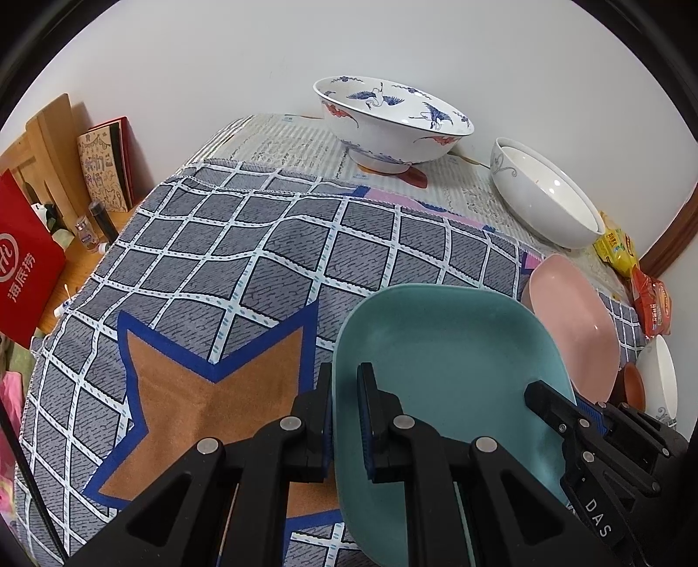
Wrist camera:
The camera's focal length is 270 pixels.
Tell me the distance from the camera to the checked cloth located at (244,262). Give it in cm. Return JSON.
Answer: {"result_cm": 16}
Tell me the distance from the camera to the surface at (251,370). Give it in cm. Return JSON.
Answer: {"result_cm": 13}
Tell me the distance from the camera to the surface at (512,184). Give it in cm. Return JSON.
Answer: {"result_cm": 24}
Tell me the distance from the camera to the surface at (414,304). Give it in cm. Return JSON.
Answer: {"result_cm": 15}
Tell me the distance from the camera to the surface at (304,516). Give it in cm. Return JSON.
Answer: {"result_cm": 11}
